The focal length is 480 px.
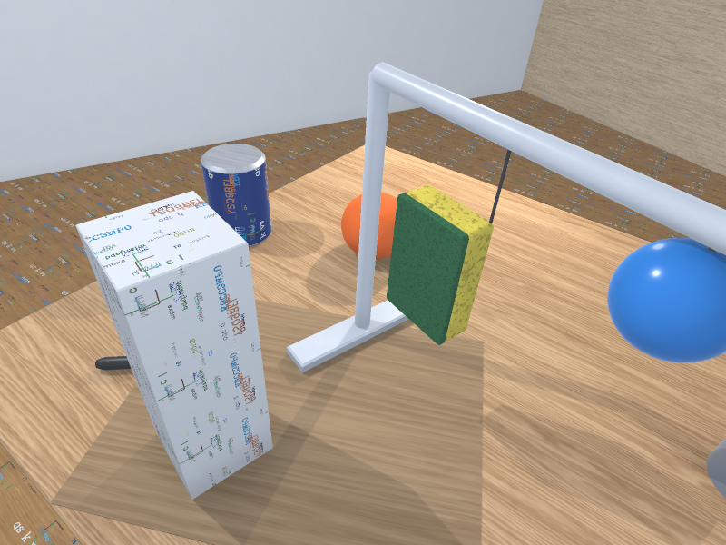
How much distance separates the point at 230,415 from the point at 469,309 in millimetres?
183

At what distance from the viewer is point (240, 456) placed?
36.4 cm

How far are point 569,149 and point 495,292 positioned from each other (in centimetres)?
34.1

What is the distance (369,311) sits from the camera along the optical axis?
0.473 meters

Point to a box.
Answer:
(187, 331)

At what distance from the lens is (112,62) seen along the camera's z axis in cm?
242.8

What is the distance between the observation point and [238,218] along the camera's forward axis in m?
0.568

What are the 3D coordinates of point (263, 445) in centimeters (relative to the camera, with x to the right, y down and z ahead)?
(-7.9, 13.7, 37.8)

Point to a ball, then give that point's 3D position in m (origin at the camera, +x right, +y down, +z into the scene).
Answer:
(672, 301), at (0.127, 0.012, 0.195)

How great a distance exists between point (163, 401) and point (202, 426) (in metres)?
0.046

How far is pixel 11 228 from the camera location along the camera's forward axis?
2157 mm

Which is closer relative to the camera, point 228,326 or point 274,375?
point 228,326

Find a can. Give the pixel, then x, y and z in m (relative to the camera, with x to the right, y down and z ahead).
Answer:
(239, 189), at (-0.142, -0.095, 0.545)

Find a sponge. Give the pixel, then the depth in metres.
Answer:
(436,261), 0.310 metres

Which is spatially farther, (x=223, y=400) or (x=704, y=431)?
(x=704, y=431)

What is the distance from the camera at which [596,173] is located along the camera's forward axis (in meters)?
0.222

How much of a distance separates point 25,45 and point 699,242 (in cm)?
284.1

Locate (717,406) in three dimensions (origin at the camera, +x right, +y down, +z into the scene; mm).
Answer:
(333, 126, 447)

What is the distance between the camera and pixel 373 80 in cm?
33.2

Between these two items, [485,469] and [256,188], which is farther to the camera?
[256,188]

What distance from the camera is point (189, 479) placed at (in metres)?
0.337
